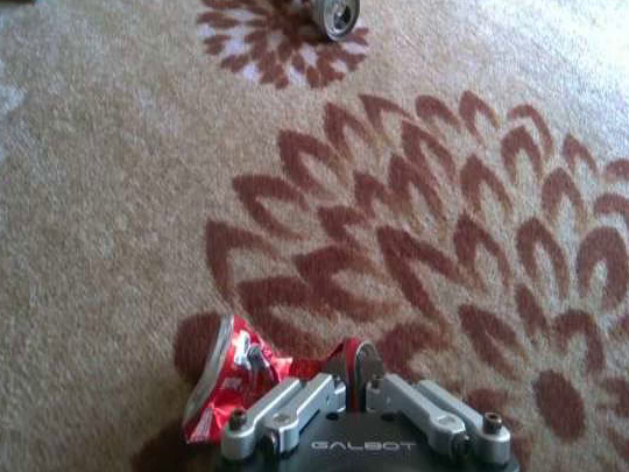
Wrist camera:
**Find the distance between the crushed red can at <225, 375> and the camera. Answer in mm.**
Close to 209 millimeters.

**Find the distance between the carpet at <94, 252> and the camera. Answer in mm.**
Close to 295 millimeters.

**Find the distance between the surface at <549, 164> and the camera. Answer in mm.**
Close to 410 millimeters.

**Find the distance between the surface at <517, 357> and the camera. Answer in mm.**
Close to 292 millimeters.

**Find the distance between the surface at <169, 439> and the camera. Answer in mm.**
Close to 237 millimeters.

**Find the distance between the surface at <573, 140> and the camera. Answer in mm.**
Close to 437 millimeters.

